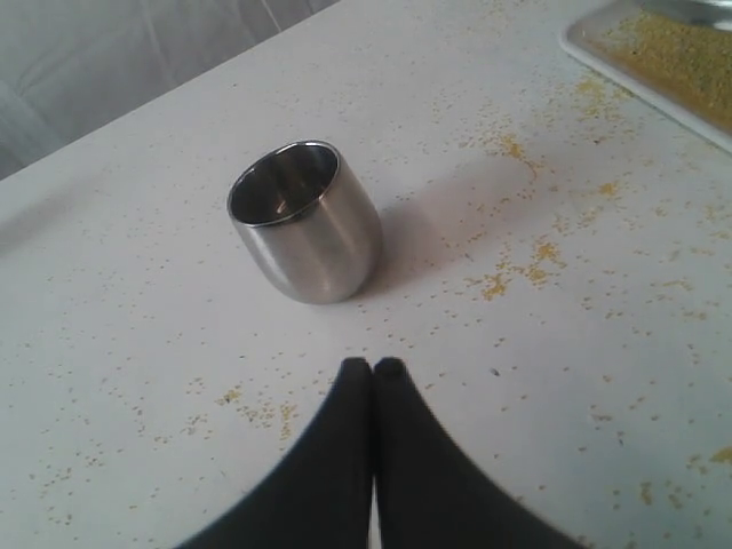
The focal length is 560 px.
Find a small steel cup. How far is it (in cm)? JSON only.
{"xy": [305, 223], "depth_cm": 27.9}
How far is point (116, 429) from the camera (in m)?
0.326
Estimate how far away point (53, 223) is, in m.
0.553
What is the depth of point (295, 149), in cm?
31.9
